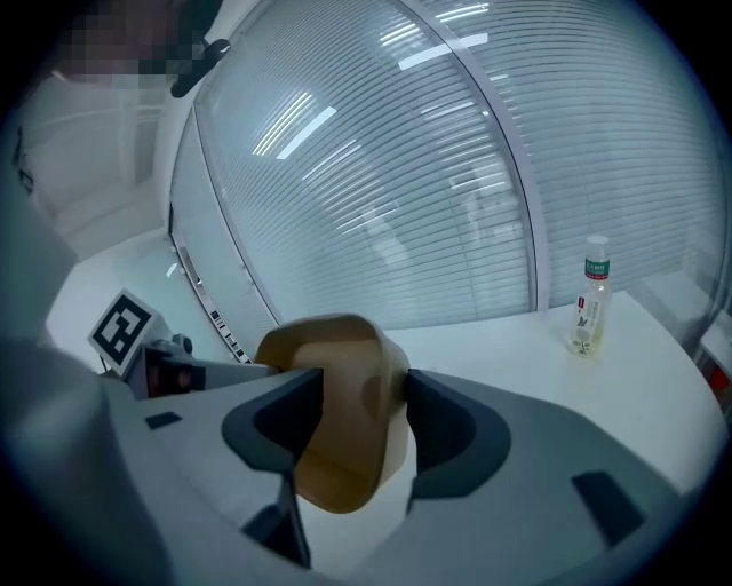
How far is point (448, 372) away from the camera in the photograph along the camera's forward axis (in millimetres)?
309

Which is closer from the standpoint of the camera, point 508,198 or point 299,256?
point 508,198

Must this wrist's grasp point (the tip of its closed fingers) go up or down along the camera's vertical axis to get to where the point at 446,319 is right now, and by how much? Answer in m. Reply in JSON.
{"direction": "down", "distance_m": 0.035}

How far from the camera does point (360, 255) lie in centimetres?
50.8

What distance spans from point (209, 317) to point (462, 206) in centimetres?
305.8

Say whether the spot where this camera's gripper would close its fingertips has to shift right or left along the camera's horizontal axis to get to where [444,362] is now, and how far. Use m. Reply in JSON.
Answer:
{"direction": "right", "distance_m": 0.174}

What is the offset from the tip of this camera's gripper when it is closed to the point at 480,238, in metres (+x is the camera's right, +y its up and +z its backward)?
(0.274, 0.173, -0.246)

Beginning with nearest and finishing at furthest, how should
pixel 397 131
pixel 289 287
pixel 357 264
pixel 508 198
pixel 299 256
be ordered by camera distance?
pixel 508 198
pixel 397 131
pixel 357 264
pixel 299 256
pixel 289 287

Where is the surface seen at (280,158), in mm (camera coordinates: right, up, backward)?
(-286, 437, -458)

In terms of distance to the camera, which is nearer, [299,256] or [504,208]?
[504,208]

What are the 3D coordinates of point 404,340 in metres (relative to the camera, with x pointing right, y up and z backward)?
(0.104, -0.140, -0.461)

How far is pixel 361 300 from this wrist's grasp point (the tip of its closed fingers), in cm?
47.2

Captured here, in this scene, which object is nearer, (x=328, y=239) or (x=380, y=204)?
(x=380, y=204)

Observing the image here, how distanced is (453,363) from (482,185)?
15.24 inches

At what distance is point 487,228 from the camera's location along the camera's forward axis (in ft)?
1.101

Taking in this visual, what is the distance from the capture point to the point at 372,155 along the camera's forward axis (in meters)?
0.365

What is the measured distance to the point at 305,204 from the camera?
502mm

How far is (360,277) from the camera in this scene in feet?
1.777

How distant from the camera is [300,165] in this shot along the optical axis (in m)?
0.446

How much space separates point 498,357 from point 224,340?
10.397 ft

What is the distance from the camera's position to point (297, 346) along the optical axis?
15.1cm

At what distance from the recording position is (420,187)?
0.360 m

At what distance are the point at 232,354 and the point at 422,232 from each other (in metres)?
3.173

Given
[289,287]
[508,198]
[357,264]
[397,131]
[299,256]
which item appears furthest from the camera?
[289,287]

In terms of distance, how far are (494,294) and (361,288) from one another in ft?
1.267

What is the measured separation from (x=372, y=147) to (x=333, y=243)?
29.3 centimetres

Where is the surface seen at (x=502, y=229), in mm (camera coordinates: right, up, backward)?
(308, 137, -321)
